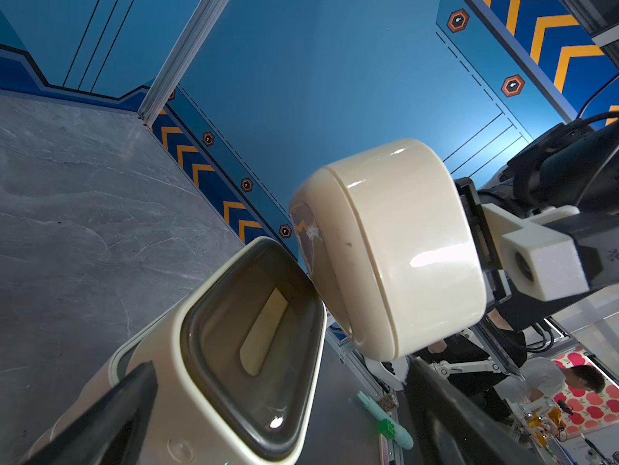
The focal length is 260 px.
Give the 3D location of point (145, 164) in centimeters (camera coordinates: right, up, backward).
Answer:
(-45.6, 17.6, -67.4)

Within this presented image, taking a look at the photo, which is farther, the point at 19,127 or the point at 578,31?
the point at 578,31

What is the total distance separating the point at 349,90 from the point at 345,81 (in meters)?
0.02

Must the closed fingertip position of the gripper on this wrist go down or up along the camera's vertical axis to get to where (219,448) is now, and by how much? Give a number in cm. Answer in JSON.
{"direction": "down", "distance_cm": 5.9}

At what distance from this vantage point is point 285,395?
18.1 cm

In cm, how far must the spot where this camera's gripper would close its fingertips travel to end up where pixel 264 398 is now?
9.0

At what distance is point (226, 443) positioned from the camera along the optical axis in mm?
135

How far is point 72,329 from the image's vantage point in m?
0.35

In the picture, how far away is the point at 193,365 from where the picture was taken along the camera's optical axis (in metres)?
0.14

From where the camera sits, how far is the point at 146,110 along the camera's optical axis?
832 millimetres

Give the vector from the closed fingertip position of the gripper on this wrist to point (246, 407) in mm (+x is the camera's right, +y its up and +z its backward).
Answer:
(-28, -47, -56)

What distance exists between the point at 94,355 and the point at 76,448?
1.354 feet

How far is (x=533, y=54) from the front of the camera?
2.036 ft

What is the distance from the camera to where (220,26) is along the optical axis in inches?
28.98

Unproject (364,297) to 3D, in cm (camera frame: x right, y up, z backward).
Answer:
(2.6, -3.0, -13.5)

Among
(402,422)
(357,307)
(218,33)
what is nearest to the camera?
(357,307)

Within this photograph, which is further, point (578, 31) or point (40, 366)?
point (578, 31)

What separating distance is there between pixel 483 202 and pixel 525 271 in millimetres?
108

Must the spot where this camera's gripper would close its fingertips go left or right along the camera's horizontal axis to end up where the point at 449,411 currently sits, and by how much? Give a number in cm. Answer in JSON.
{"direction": "right", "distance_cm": 4.9}

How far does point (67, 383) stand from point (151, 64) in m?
0.80

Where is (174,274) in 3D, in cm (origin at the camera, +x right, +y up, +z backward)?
(-29.8, -8.5, -54.3)

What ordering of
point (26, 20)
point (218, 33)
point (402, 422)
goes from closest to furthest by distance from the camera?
point (26, 20), point (218, 33), point (402, 422)

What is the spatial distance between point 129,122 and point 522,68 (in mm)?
1023

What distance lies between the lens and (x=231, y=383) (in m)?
0.15

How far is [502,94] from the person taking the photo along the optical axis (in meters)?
0.65

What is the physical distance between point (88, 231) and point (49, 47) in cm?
41.1

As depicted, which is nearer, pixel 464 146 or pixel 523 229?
pixel 523 229
